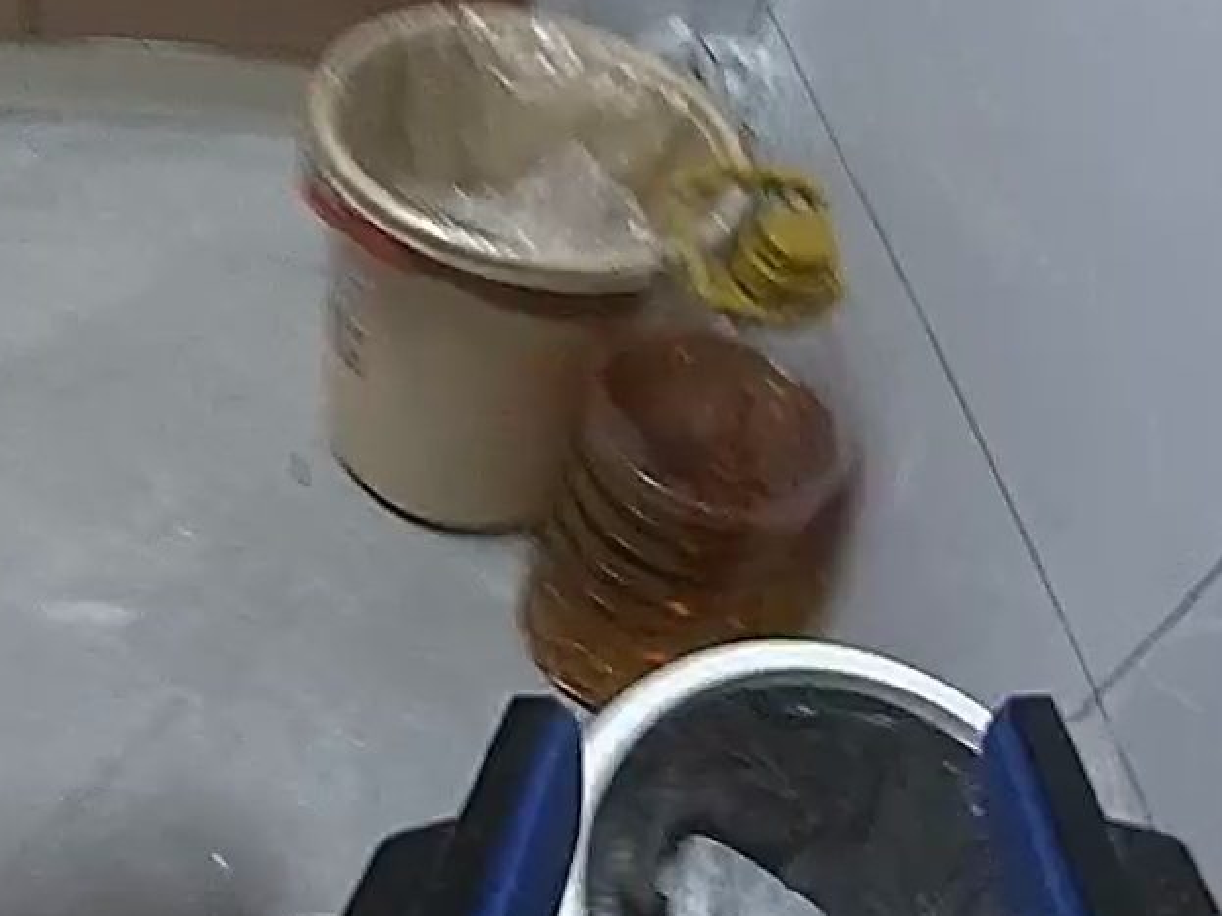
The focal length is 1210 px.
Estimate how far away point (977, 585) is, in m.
0.601
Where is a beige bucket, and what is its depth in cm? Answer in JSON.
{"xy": [489, 254], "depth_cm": 61.9}
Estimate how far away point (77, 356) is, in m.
0.796
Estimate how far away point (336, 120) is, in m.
0.657
